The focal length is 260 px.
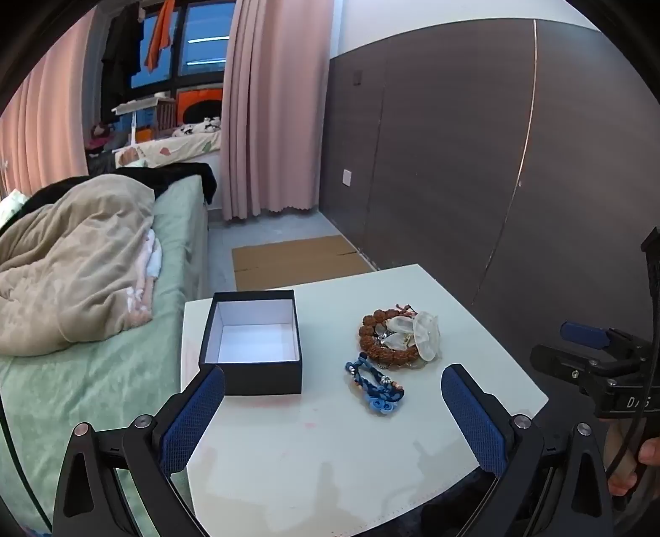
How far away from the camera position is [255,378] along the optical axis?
0.235 metres

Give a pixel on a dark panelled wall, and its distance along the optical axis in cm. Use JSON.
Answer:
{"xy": [498, 165], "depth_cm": 59.1}

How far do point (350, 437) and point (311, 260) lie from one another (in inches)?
45.60

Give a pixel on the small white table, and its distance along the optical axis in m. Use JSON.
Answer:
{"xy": [313, 461], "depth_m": 0.196}

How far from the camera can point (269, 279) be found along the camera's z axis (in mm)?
1193

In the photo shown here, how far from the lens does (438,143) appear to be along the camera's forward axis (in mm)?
792

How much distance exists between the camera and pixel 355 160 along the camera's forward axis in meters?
1.355

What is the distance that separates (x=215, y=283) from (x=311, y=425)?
1.056 meters

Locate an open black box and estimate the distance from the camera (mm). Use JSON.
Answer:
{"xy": [254, 347], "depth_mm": 311}

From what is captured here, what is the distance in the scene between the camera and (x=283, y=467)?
0.613ft

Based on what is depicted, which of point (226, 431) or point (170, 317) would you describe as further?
point (170, 317)

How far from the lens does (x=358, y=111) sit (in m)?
1.220

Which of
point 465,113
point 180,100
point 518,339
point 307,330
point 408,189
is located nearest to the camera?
point 307,330

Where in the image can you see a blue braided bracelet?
(376, 387)

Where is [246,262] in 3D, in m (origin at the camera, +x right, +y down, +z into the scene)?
(-0.432, -0.035, 1.302)

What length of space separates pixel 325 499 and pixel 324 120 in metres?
1.917

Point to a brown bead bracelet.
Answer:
(372, 338)

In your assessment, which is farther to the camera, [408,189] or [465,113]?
[408,189]

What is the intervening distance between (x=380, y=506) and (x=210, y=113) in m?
1.983

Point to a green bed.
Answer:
(98,376)

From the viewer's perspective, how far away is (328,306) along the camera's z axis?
0.392 meters

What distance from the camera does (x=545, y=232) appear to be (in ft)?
1.608

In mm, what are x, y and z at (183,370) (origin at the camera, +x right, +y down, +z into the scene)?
(-180, 121, 264)
